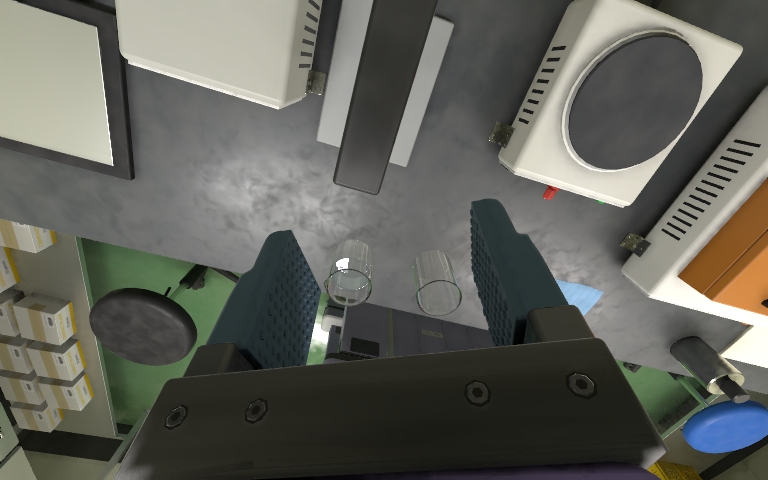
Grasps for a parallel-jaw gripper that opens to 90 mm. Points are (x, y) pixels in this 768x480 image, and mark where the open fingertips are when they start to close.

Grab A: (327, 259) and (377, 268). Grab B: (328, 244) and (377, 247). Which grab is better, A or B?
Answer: A

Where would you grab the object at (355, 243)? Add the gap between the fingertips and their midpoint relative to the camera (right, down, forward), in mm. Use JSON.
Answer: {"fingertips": [[324, 260], [379, 265]], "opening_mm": 87, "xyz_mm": [-50, 36, 494]}

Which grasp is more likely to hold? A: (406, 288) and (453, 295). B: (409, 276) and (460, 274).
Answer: B

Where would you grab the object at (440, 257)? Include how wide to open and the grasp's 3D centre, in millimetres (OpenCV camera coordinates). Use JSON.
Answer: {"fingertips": [[410, 278], [455, 267]], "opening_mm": 73, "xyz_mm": [78, 53, 503]}

